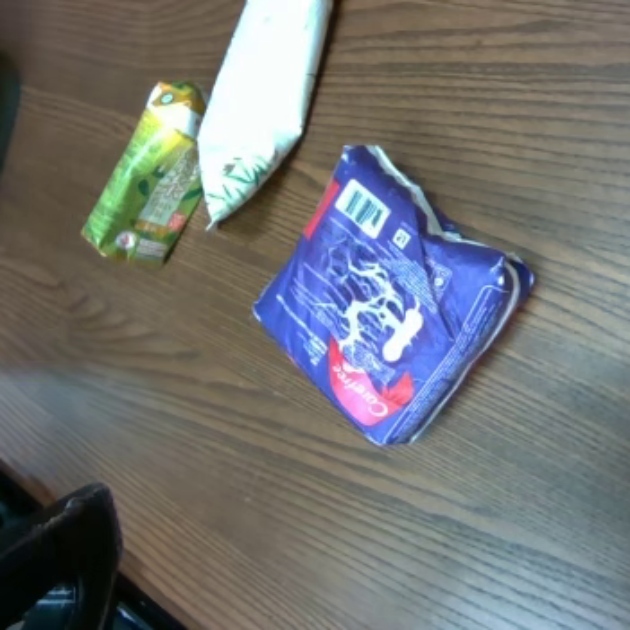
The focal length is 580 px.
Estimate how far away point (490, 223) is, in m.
0.35
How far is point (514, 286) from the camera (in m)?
0.30
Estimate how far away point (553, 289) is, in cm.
33.1
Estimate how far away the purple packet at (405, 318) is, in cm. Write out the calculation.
True span ~ 12.1 cm
Endpoints: (303, 237), (469, 369)
Span in pixels = sqrt((469 - 303)**2 + (369 - 237)**2) = 212 px
Distance from the camera = focal length * true span / span in pixels = 580 * 12.1 / 212 = 33.1 cm
